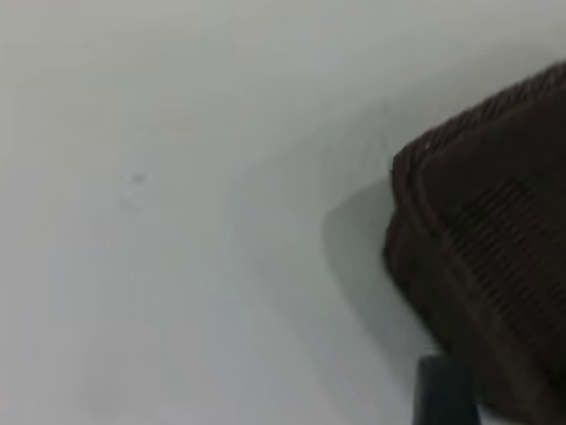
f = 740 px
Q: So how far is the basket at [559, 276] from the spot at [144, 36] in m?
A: 0.315
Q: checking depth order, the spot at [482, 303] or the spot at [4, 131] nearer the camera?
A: spot at [482, 303]
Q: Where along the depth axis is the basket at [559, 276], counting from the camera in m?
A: 0.480
